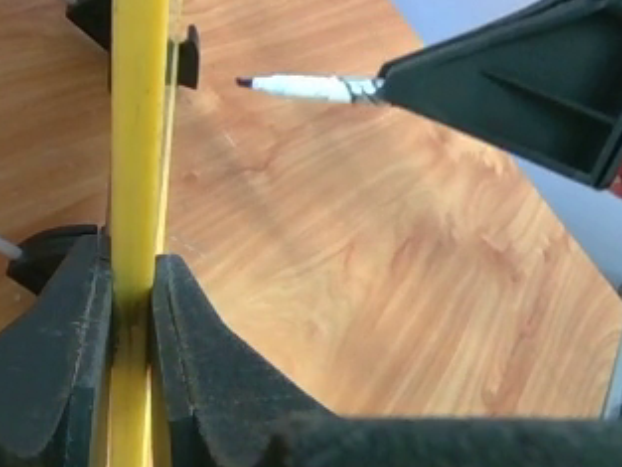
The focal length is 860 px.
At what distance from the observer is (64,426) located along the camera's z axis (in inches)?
2.82

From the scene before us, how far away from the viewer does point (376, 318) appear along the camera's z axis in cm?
46.3

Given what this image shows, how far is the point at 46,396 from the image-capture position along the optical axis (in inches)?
3.12

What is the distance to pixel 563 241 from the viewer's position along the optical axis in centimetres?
74.3

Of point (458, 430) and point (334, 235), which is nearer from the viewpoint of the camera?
point (458, 430)

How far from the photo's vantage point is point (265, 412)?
0.081 meters

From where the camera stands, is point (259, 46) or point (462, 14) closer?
point (259, 46)

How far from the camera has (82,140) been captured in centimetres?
35.6

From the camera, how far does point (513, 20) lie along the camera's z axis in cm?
33.0

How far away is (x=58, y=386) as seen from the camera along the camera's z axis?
0.082 metres

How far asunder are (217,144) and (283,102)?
0.087 m

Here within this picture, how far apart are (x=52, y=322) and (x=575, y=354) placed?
0.574 m

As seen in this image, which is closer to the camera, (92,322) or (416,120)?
(92,322)

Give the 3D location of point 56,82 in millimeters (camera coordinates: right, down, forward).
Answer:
(-112, -66, 362)

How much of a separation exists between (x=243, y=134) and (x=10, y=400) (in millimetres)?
388

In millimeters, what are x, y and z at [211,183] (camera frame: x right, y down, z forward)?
(-49, -24, 414)

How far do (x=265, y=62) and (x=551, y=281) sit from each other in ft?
0.934

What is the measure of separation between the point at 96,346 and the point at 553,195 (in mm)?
785

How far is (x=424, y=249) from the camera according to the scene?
55.0 cm

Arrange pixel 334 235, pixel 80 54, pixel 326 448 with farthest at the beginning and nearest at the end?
pixel 334 235 → pixel 80 54 → pixel 326 448

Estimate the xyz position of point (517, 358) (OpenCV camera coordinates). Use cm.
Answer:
(12.0, 7.4, 56.3)

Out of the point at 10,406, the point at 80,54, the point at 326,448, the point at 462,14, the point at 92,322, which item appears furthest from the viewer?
the point at 462,14

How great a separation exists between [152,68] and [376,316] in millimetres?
378
